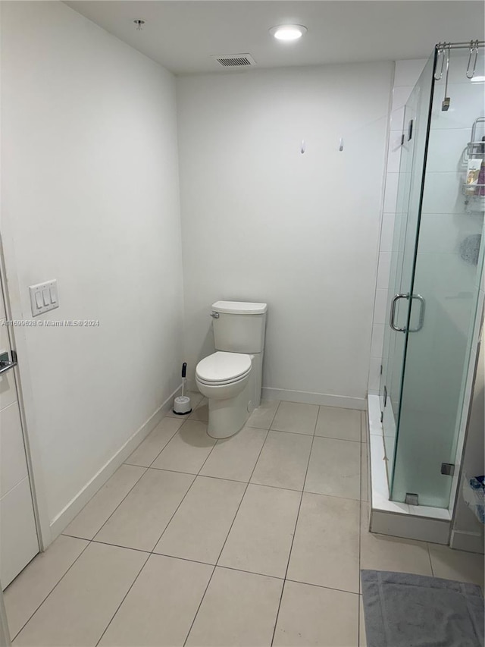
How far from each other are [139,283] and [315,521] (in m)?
1.64

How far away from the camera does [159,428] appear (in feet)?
9.85

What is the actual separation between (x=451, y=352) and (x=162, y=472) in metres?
1.67

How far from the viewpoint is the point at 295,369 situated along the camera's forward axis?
3.32 m

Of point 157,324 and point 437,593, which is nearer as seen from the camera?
point 437,593

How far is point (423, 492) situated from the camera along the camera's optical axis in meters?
2.05

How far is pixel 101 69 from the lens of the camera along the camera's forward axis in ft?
6.97

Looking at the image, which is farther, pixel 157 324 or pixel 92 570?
pixel 157 324

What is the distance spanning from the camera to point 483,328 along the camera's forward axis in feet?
5.69

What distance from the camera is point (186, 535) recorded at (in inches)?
81.2

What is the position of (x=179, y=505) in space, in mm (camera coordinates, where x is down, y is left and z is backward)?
(936, 326, -2260)

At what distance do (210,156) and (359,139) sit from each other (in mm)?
1000

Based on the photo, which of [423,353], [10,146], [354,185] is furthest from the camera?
[354,185]

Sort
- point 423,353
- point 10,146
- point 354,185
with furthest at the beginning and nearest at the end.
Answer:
point 354,185 → point 423,353 → point 10,146

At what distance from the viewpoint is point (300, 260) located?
308 cm

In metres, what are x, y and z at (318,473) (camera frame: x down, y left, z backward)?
(0.86, -0.44, -2.52)

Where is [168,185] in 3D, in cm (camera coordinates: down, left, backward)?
(-93, 50, -298)

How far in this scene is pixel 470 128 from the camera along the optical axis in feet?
6.12

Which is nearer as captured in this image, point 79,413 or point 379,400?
point 79,413

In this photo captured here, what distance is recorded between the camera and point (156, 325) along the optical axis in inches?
115

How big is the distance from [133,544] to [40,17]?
2238mm

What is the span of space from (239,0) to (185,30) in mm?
440

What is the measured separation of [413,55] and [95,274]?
2156 mm
